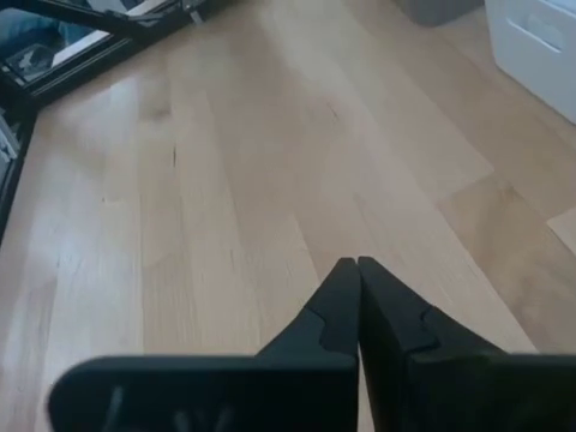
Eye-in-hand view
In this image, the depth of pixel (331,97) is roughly 36.7 cm.
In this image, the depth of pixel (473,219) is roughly 24.1 cm.
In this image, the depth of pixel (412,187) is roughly 27.4 cm.
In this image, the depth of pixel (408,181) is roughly 27.8 cm.
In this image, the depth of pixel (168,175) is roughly 40.2 cm.
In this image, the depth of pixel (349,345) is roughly 6.1 cm.
